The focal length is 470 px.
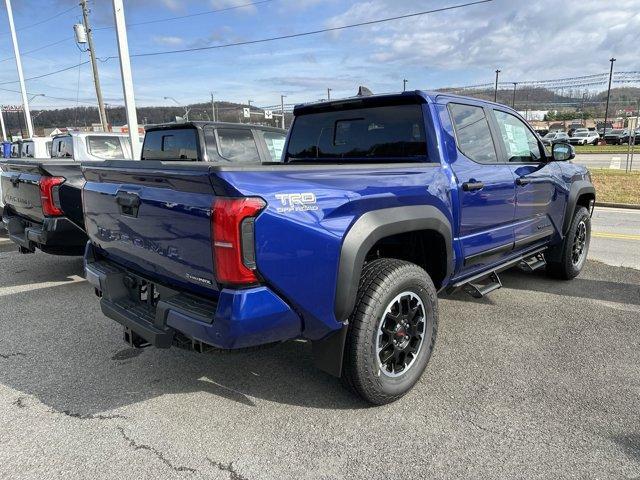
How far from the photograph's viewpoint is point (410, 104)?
347 cm

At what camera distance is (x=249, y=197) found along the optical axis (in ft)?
7.06

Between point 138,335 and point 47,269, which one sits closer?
point 138,335

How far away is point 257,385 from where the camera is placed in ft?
10.5

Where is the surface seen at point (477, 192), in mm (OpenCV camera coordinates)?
(1196, -361, 3551)

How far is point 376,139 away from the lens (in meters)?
3.72

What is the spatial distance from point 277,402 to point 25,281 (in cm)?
440

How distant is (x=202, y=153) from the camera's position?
21.0 ft

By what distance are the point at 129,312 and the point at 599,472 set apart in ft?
8.78

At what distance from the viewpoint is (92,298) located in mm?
5062

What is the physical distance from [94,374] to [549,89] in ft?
251

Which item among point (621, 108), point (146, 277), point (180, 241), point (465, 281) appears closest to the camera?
point (180, 241)

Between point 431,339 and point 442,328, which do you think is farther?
point 442,328

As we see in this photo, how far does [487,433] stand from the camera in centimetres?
263

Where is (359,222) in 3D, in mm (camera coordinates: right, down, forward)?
(220, -97, 2602)

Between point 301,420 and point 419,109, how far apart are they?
7.52ft

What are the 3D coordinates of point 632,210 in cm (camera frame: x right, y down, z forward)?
(760, -72, 1138)

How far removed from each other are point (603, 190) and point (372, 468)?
1407cm

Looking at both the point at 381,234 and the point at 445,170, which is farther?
the point at 445,170

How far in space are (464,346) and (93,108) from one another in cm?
4896

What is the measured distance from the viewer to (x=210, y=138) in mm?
6516

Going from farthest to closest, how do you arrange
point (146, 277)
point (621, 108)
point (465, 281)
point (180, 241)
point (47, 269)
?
point (621, 108) > point (47, 269) > point (465, 281) > point (146, 277) > point (180, 241)

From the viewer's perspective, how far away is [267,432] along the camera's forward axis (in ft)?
8.77
